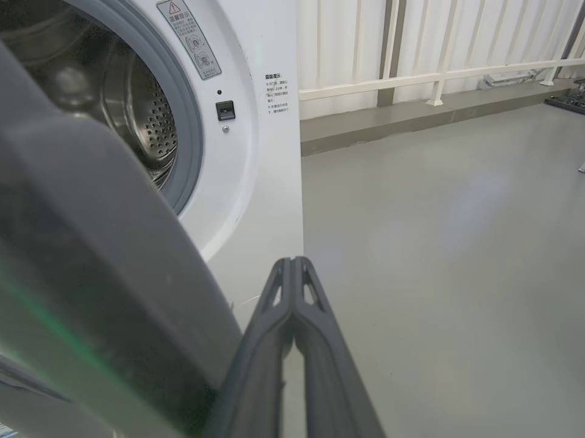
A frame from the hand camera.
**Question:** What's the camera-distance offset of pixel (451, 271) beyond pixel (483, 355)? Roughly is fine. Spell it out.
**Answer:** seven inches

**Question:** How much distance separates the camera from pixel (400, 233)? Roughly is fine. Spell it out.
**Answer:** thirty-four inches

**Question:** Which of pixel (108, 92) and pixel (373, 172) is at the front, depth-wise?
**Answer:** pixel (108, 92)

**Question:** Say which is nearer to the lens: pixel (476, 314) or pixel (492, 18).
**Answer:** pixel (476, 314)

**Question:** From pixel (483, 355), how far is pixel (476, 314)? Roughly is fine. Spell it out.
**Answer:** four inches

